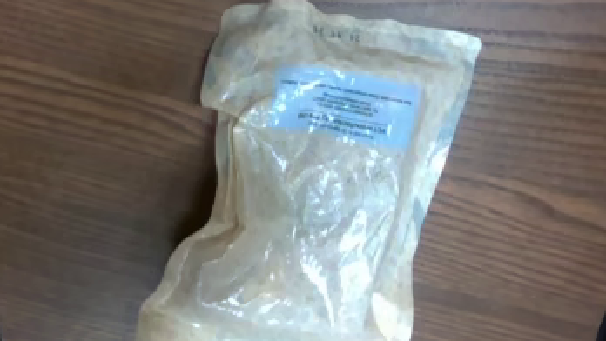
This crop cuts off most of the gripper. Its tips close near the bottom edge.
1. Going 3 inches along the direction the fingers point: short of the packet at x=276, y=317 still?
Options: No | Yes
Yes
